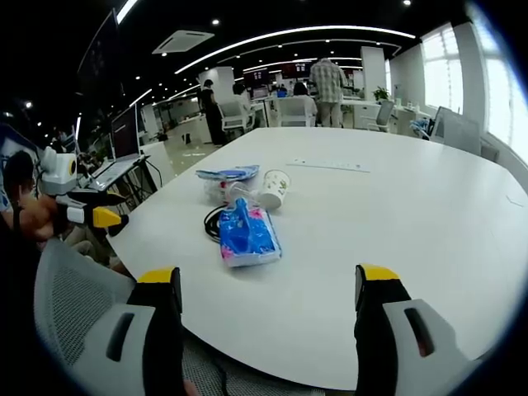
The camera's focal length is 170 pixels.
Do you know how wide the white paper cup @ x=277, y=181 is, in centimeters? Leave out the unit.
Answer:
5.5
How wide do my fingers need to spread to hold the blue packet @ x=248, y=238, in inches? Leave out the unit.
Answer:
4.0
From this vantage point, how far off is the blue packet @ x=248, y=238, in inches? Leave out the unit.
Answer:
11.4
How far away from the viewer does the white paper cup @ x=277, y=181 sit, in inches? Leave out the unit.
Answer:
15.9
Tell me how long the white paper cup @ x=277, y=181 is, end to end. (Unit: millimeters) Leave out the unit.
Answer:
95
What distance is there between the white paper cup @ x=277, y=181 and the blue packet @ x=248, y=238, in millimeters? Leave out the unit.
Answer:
165
